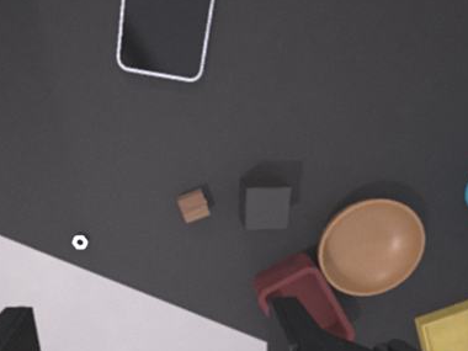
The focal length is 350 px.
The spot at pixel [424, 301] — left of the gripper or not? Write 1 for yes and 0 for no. 0
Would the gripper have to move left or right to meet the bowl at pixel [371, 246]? Should be right.
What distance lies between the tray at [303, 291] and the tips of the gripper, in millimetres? About 328mm.
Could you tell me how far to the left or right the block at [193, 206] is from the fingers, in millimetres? Should be 22mm right.
